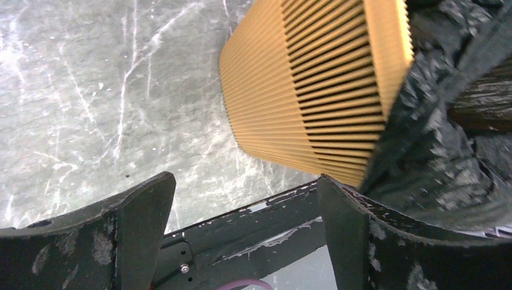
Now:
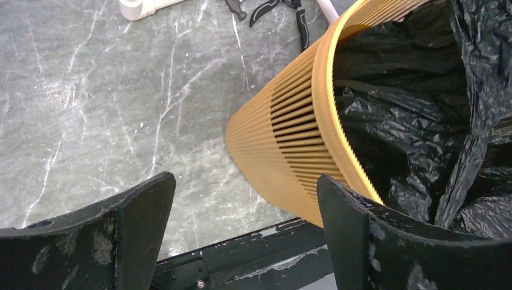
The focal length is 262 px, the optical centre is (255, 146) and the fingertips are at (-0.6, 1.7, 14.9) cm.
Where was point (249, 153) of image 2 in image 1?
[237, 120]
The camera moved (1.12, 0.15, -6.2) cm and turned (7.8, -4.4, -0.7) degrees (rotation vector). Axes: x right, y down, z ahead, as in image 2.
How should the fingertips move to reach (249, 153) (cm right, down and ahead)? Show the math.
Match in image 1: (237, 120)
Lens distortion: small
Corrected for the turn = (237, 120) rotated by (-7.8, 4.4, 0.7) degrees = (257, 156)
Parallax in x = 257 - 249 = 8 px, too small to triangulate
Depth by eye ≈ 34.8 cm
Right of the camera = (x - centre x) × depth / focal length = (249 - 255) × 34.8 / 262 = -0.8 cm
Down from the camera = (y - centre y) × depth / focal length = (153 - 146) × 34.8 / 262 = 0.9 cm
From the fingertips = (right, down, depth) - fingertips = (-0.8, 0.9, 34.8) - (-0.6, 1.7, 14.9) = (-0.2, -0.8, 19.9) cm
Between the fingers? no
